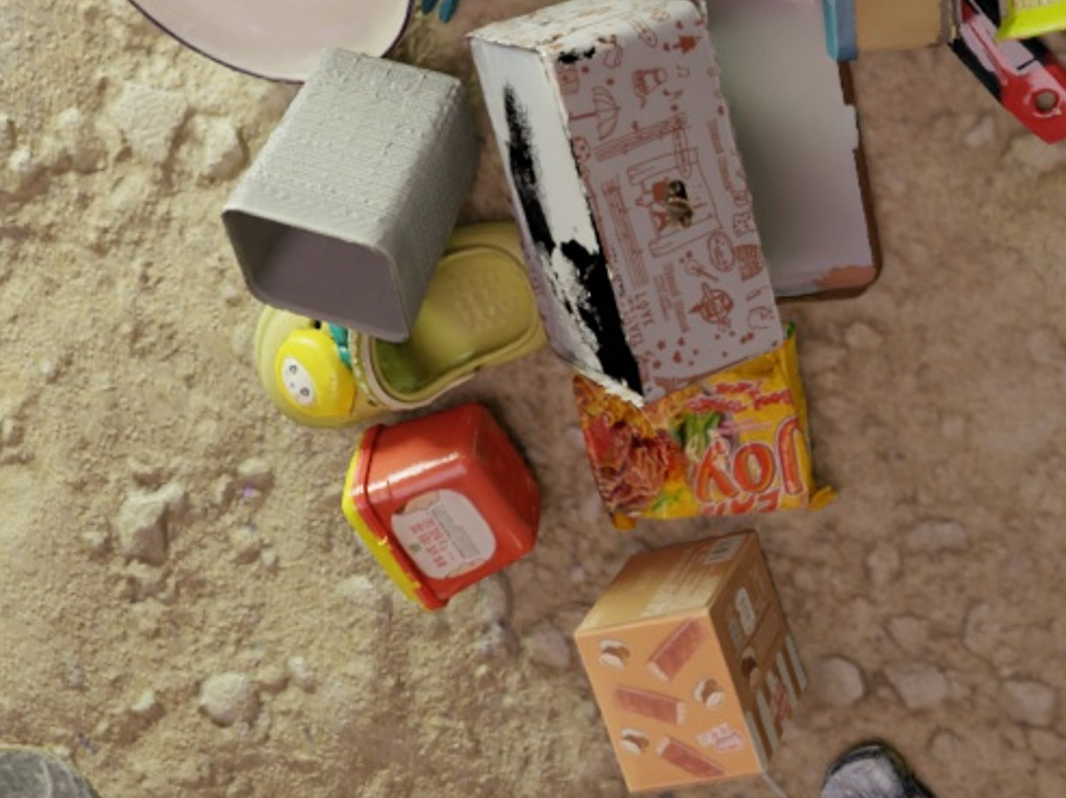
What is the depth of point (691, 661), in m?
1.00
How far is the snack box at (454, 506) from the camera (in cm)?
105.8
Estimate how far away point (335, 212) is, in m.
0.95
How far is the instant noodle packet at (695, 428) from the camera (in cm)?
103.0
